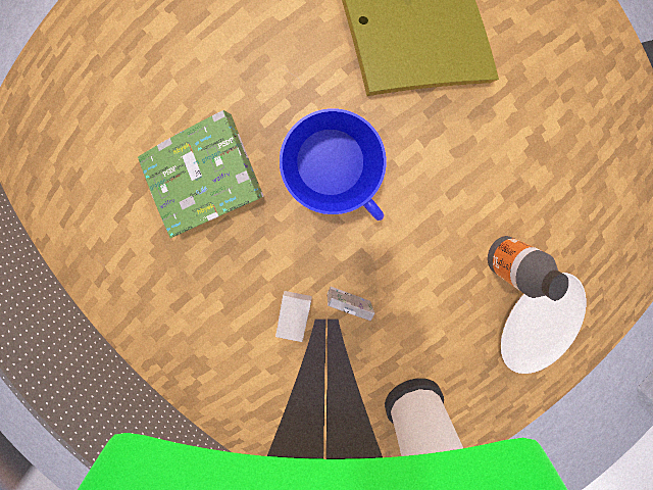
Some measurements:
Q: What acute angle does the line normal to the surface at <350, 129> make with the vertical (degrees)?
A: 83
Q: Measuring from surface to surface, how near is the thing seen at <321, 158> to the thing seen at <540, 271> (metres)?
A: 0.163
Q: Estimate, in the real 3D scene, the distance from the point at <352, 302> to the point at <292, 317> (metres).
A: 0.076
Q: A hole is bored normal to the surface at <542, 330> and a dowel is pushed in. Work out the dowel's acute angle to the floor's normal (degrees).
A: 0
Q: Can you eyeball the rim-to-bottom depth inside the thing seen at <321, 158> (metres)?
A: 0.077
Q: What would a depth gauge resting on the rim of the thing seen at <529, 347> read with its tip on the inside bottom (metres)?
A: 0.012
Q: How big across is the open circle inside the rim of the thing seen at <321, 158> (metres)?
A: 0.088
